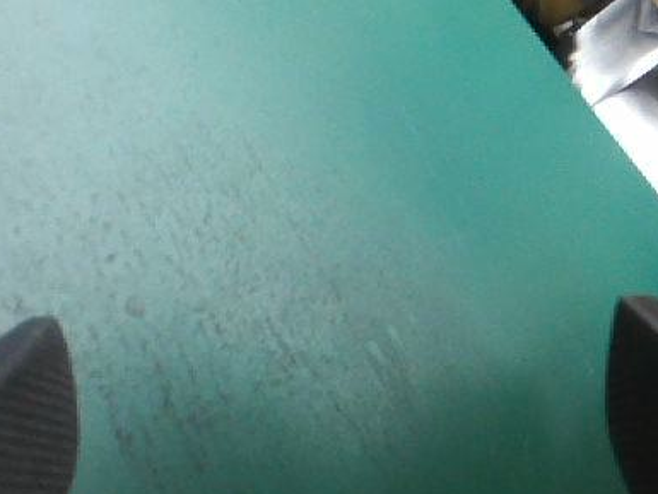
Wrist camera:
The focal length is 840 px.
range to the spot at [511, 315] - 0.553m
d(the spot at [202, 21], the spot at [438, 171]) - 0.194m
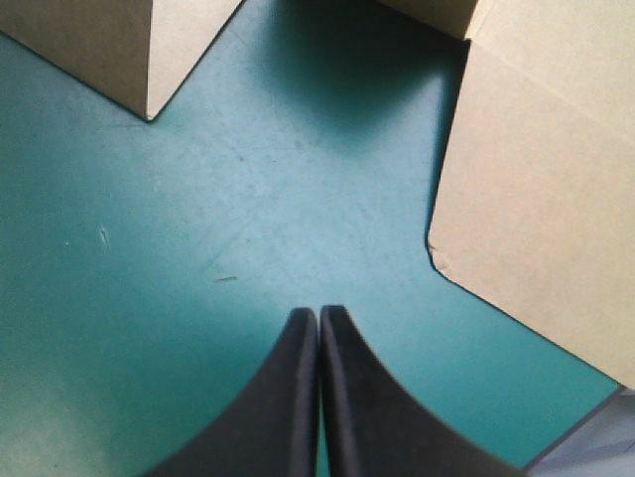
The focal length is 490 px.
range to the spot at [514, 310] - 0.210m
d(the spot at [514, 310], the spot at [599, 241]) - 0.053m
